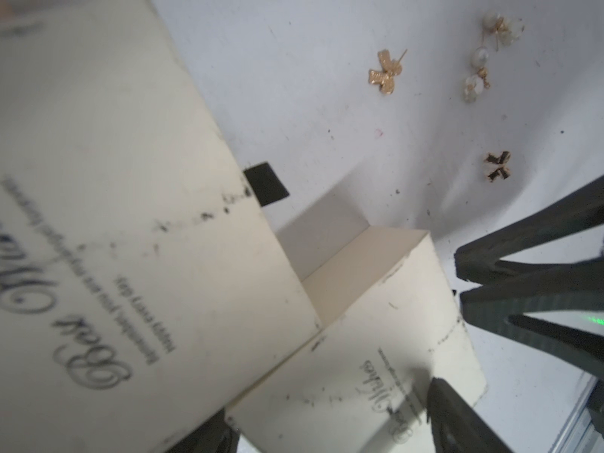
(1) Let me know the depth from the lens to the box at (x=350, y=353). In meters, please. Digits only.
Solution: 0.075
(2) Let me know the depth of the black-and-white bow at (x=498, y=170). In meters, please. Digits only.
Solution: 0.147
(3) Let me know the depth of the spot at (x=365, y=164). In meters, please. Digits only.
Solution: 0.115
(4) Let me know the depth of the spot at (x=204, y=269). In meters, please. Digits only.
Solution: 0.059
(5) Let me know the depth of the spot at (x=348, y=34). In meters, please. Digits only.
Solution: 0.105
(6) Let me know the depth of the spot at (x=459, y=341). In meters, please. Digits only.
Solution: 0.092
